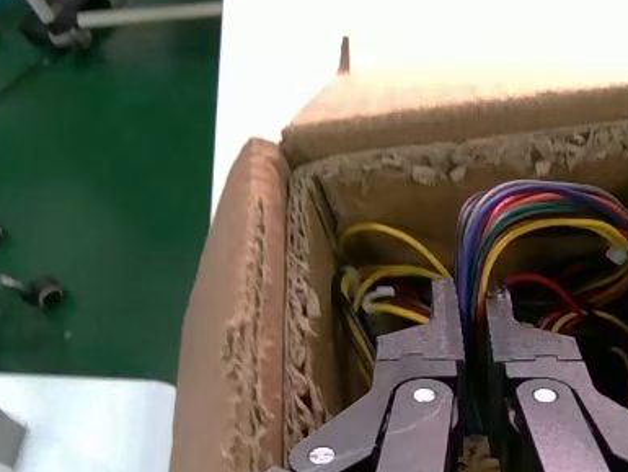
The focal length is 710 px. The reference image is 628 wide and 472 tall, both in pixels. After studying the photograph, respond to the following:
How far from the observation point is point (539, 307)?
199 mm

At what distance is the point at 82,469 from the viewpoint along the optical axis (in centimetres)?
88.5

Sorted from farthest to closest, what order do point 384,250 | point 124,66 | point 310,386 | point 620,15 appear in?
point 124,66 → point 620,15 → point 384,250 → point 310,386

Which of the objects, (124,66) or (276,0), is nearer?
(276,0)

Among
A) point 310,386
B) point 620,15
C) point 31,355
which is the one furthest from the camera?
point 31,355

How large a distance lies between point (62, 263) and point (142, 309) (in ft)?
0.691

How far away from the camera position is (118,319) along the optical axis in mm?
1349

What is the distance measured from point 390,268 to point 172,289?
3.878ft

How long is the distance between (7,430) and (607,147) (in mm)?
863

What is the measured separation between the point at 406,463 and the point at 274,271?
0.082 metres

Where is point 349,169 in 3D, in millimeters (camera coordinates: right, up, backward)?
(10, 17, -192)

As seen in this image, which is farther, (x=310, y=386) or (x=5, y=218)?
(x=5, y=218)

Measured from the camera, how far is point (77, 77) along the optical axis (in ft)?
5.612

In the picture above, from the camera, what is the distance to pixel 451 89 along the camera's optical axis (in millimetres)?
193

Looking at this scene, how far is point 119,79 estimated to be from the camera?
5.500ft

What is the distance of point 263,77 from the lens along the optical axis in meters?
0.585

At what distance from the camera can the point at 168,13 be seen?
62.83 inches

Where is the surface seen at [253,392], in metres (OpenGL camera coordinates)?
(-0.013, -0.034, -0.156)

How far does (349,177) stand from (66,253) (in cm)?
135.2

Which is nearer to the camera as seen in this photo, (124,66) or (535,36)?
(535,36)

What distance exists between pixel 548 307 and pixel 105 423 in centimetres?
81.4

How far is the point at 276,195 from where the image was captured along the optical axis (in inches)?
7.22

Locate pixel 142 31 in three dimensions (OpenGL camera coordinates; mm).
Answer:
(-379, 459, -1739)
